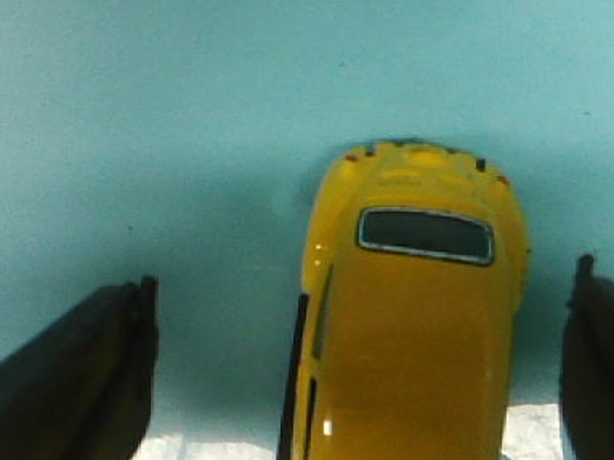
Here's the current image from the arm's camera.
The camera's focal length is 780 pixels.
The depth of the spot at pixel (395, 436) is 13.8 centimetres.
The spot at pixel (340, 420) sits 13.9 centimetres from the camera.
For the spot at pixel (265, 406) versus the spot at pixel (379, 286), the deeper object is the spot at pixel (265, 406).
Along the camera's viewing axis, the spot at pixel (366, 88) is 18.7 centimetres out.
